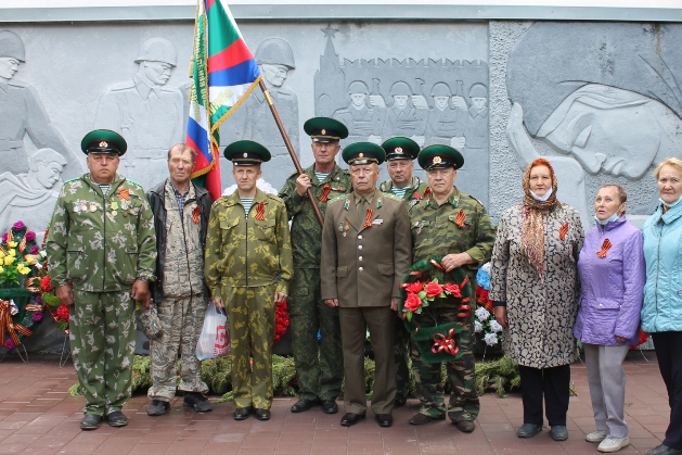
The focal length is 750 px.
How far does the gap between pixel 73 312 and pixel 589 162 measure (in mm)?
4774

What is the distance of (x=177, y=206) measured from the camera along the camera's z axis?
546cm

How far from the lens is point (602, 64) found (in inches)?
278

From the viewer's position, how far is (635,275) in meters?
4.40

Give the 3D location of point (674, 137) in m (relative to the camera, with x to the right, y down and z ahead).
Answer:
(3.21, -0.87, 7.09)

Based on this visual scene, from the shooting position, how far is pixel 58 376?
6.66 m

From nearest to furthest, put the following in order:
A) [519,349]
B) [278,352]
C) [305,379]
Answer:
1. [519,349]
2. [305,379]
3. [278,352]

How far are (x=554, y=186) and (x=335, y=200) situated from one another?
148 centimetres

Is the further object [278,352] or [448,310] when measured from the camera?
[278,352]

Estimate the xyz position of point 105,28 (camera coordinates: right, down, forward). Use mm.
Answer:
(-2251, -1902, 7273)

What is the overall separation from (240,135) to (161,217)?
2076mm

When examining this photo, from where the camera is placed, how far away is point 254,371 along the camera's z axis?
5.37m

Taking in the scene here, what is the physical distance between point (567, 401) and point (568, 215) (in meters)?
1.21

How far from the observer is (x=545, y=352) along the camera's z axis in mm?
4624

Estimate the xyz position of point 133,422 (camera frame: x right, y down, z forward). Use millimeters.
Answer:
(-1423, 1343, 5288)

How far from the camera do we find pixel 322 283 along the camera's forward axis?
5.19 m

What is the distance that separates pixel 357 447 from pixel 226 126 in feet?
12.1

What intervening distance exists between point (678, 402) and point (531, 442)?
924 millimetres

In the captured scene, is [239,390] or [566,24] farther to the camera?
[566,24]

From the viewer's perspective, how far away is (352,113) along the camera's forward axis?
7130 mm

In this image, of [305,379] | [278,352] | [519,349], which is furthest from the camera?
[278,352]

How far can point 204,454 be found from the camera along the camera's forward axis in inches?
182
